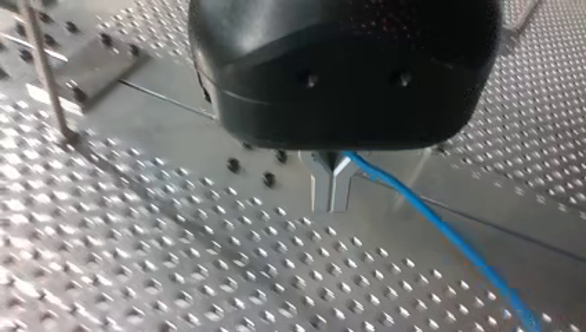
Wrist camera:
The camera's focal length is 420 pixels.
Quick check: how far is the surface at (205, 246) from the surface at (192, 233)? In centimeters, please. Around 1.4 centimeters
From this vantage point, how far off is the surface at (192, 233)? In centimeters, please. Around 28.5 centimeters
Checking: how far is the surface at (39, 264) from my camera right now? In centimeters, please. Around 24.9 centimeters
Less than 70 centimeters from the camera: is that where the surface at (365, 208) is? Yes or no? Yes
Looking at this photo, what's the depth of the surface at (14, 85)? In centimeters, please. Around 34.7 centimeters
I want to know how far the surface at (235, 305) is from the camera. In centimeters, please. Around 25.7 centimeters
